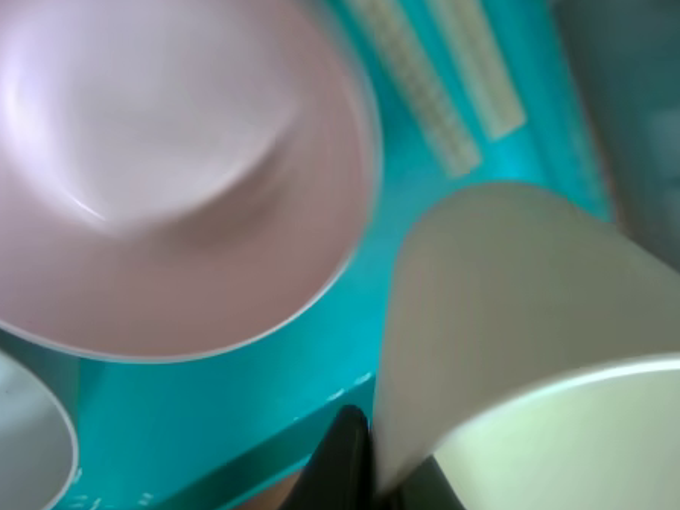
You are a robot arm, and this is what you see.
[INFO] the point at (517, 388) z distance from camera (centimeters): 6.1
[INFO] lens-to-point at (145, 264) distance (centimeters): 18.3
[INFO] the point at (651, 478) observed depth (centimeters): 9.9
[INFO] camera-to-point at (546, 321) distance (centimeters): 7.0
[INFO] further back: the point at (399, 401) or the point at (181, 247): point at (181, 247)
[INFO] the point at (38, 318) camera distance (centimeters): 15.0
